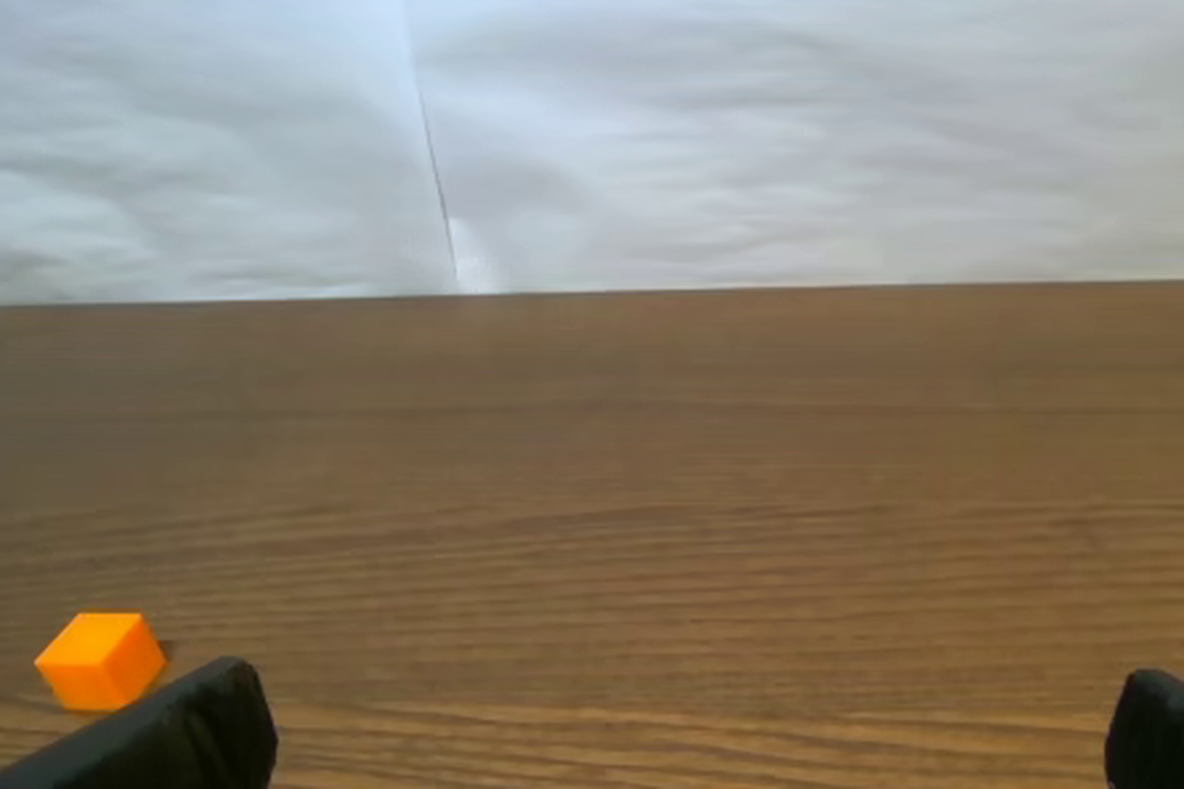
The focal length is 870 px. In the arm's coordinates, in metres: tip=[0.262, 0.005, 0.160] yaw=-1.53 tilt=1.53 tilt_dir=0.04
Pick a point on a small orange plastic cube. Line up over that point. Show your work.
Small orange plastic cube: pixel (102, 660)
Where the gripper would land: below the picture
Gap right in the picture ≈ -0.228 m
Gap up in the picture ≈ 0.159 m
Picture right, in the arm's axes = (cos(yaw), sin(yaw)) = (cos(-1.53), sin(-1.53)) = (0.041, -0.999)
Picture up, in the arm's axes = (-sin(yaw), cos(yaw)) = (0.999, 0.041)
Move = gap right · picture right + gap up · picture up = -0.228 · (0.041, -0.999) + 0.159 · (0.999, 0.041) = (0.149, 0.234) m
Goal = tip + move = (0.262, 0.005) + (0.149, 0.234) = (0.411, 0.239) m
Length of the move = √(0.149² + 0.234²) = 0.277 m
Already lined up (within 0.02 m)? 0.277 ≥ 0.02, so no
